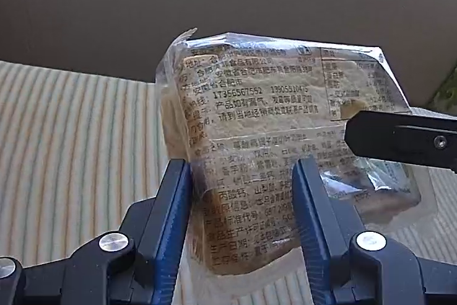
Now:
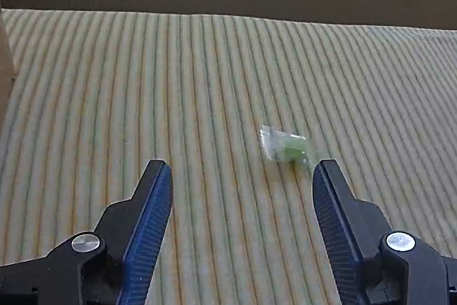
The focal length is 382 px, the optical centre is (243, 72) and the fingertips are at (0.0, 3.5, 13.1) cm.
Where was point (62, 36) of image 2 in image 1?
[29, 93]
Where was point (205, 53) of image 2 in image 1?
[158, 127]
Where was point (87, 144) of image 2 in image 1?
[51, 206]
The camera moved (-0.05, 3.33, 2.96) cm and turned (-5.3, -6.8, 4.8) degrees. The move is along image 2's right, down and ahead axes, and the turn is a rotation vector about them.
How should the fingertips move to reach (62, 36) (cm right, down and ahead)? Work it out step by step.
Same point in image 1: (29, 93)
Lens distortion: too large to triangulate
Depth ≈ 27.7 cm
Right of the camera ≈ -14.3 cm
Down from the camera ≈ -2.8 cm
From the fingertips = (right, down, depth) - fingertips = (-14.3, -2.8, 27.7) - (0.0, 3.5, 13.1) = (-14.3, -6.3, 14.6) cm
Between the fingers? no
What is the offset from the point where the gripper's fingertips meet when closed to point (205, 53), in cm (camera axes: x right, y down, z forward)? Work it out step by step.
Same point in image 1: (158, 127)
Lens distortion: small
Without the rotation = (158, 127) rotated by (5.3, 6.8, -4.8) degrees = (208, 95)
Disparity in y = 95 - 53 = 42 px
Pixels from centre = 95 - 72 = 23 px
Depth = (focal length · move down - pixels from centre · move ahead) / disparity = (382 · 3.33 - 23 · 2.96) / 42 = (1272.06 - 68.08) / 42 = 1203.98 / 42 = 28.7 cm
Right of the camera = (x - centre x) · depth / focal length = (205 - 243) · 28.7 / 382 = -2.9 cm
Down from the camera = (y - centre y) · depth / focal length = (53 - 72) · 28.7 / 382 = -1.4 cm
From the fingertips = (right, down, depth) - fingertips = (-2.9, -1.4, 28.7) - (0.0, 3.5, 13.1) = (-2.9, -4.9, 15.6) cm
Between the fingers? no
